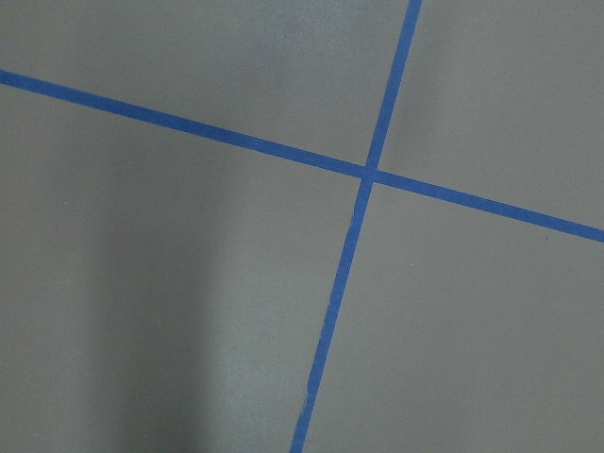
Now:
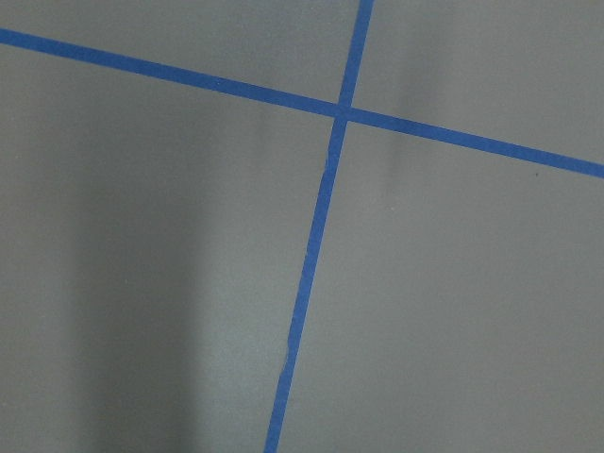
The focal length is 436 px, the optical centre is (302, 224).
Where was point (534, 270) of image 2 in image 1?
[542, 328]
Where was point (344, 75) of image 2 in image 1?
[372, 140]
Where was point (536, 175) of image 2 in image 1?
[546, 238]
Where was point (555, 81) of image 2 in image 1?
[566, 153]
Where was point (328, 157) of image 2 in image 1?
[354, 214]
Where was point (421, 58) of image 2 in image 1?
[443, 127]
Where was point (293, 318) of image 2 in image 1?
[314, 364]
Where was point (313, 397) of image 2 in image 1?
[329, 441]
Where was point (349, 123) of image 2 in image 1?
[375, 184]
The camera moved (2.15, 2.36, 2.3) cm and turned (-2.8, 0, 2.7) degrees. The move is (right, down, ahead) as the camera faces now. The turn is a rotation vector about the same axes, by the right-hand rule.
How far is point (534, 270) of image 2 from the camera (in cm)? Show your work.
Same point in image 1: (542, 328)
Lens distortion: small
Without the rotation = (542, 328) rotated by (2.8, 0, -2.7) degrees = (544, 294)
Disparity in y = 294 - 270 = 24 px
Pixels from centre = 294 - 224 = 70 px
Depth = (focal length × move down - pixels from centre × move ahead) / disparity = (436 × 2.36 - 70 × 2.3) / 24 = (1028.96 - 161) / 24 = 867.96 / 24 = 36.2 cm
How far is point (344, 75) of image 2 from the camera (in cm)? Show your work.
Same point in image 1: (372, 140)
Lens distortion: small
Without the rotation = (372, 140) rotated by (2.8, 0, -2.7) degrees = (368, 114)
Disparity in y = 114 - 75 = 39 px
Pixels from centre = 114 - 224 = -110 px
Depth = (focal length × move down - pixels from centre × move ahead) / disparity = (436 × 2.36 - (-110) × 2.3) / 39 = (1028.96 - (-253)) / 39 = 1281.96 / 39 = 32.9 cm
